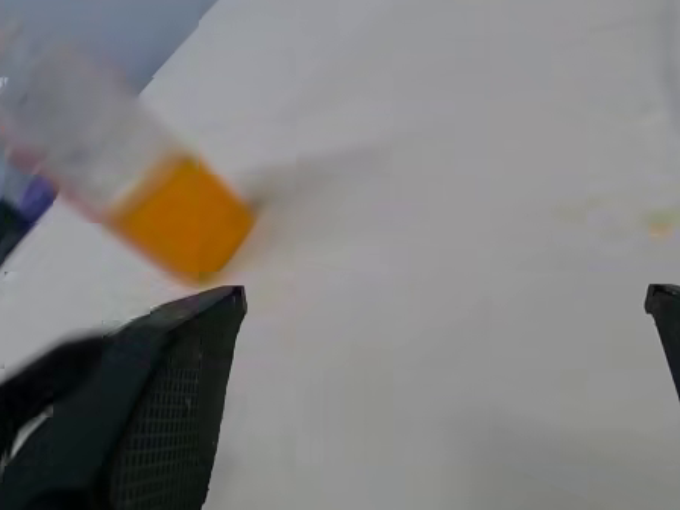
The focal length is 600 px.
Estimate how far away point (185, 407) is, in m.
0.08
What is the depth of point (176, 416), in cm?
7.3
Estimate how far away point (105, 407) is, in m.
0.06
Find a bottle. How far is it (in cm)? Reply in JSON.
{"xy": [64, 117], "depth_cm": 26.7}
